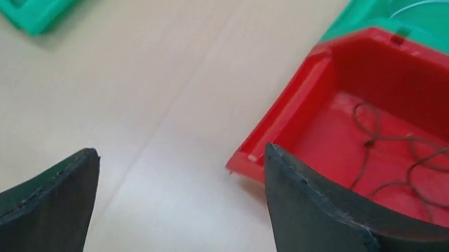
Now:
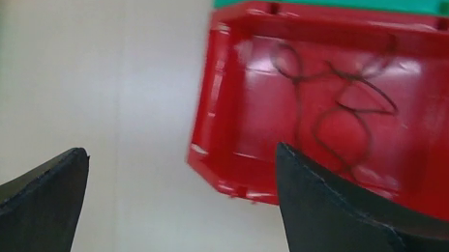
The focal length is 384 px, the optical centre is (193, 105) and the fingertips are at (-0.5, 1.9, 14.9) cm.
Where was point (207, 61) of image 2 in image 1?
[291, 83]
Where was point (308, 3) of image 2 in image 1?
[435, 48]
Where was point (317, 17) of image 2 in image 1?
[440, 62]
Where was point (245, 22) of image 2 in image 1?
[353, 53]
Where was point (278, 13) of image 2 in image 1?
[401, 45]
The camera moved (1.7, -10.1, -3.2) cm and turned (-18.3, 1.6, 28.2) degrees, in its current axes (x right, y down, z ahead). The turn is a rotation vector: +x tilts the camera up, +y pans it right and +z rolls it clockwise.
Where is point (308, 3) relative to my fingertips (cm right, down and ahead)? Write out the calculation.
In image 1: (435, 48)
Lens distortion: small
Without the rotation = (435, 48) rotated by (18.3, -1.6, -28.2) degrees = (362, -209)
Parallax in y = -209 − 3 = -212 px
Pixels from centre = -209 − 105 = -314 px
Depth = (focal length × move down − pixels from centre × move ahead) ÷ parallax = (384 × (-10.1) − (-314) × (-3.2)) ÷ (-212) = (-3878.4 − 1004.8) ÷ (-212) = -4883.2 ÷ (-212) = 23.0 cm
Right of the camera = (x − centre x) × depth ÷ focal length = (308 − 193) × 23.0 ÷ 384 = 6.9 cm
Down from the camera = (y − centre y) × depth ÷ focal length = (3 − 105) × 23.0 ÷ 384 = -6.1 cm
Offset = (right, down, depth) − fingertips = (6.9, -6.1, 23.0) − (-0.5, 1.9, 14.9) = (7.4, -8.0, 8.1) cm
Would the fingertips close on that exact spot? no
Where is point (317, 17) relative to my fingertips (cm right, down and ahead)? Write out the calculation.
In image 1: (440, 62)
Lens distortion: small
Without the rotation = (440, 62) rotated by (18.3, -1.6, -28.2) degrees = (373, -195)
Parallax in y = -195 − 17 = -212 px
Pixels from centre = -195 − 105 = -300 px
Depth = (focal length × move down − pixels from centre × move ahead) ÷ parallax = (384 × (-10.1) − (-300) × (-3.2)) ÷ (-212) = (-3878.4 − 960) ÷ (-212) = -4838.4 ÷ (-212) = 22.8 cm
Right of the camera = (x − centre x) × depth ÷ focal length = (317 − 193) × 22.8 ÷ 384 = 7.4 cm
Down from the camera = (y − centre y) × depth ÷ focal length = (17 − 105) × 22.8 ÷ 384 = -5.2 cm
Offset = (right, down, depth) − fingertips = (7.4, -5.2, 22.8) − (-0.5, 1.9, 14.9) = (7.9, -7.1, 7.9) cm
Would the fingertips close on that exact spot? no
